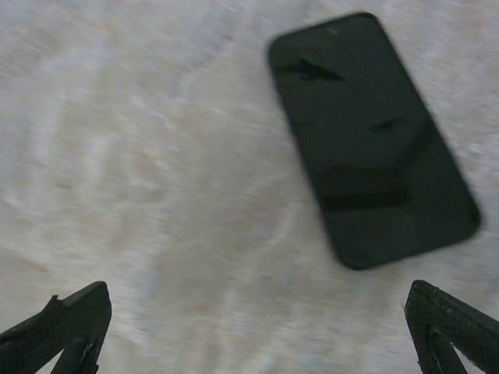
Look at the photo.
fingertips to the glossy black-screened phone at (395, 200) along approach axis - 6.3cm
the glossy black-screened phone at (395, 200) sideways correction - right by 6.8cm
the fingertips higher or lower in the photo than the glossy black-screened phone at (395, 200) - lower
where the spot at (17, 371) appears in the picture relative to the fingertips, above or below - below
